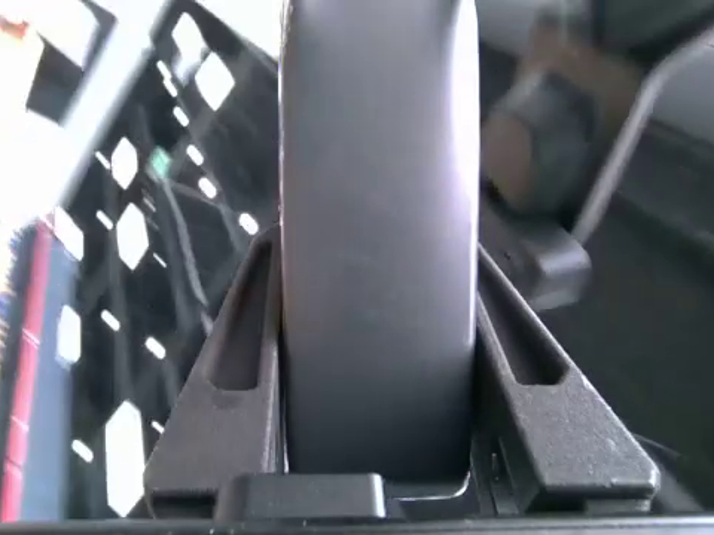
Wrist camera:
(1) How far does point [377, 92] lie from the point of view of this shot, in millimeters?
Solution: 77 mm
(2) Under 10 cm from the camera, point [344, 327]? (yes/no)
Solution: yes
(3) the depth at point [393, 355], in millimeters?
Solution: 82 mm
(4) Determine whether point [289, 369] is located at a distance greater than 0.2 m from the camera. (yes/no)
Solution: no
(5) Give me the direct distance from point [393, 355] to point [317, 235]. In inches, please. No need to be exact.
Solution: 1 in
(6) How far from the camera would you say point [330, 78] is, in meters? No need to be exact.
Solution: 0.08 m
